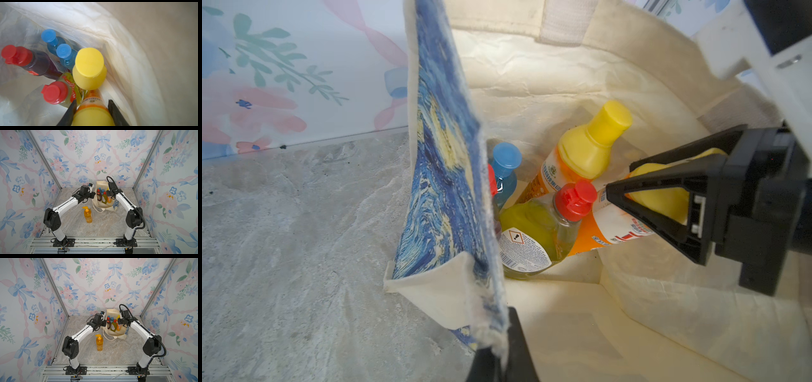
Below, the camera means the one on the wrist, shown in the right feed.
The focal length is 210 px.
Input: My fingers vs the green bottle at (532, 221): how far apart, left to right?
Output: 3.1 cm to the right
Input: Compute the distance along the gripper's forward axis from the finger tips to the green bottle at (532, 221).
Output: 12.5 cm
